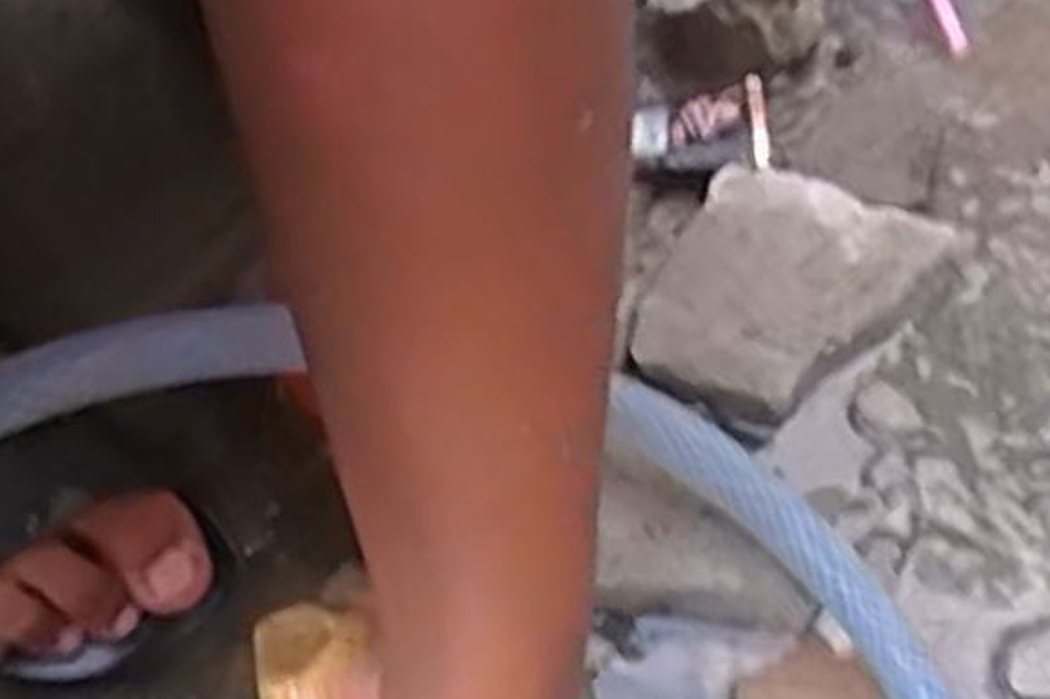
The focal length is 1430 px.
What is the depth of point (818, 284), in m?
0.51
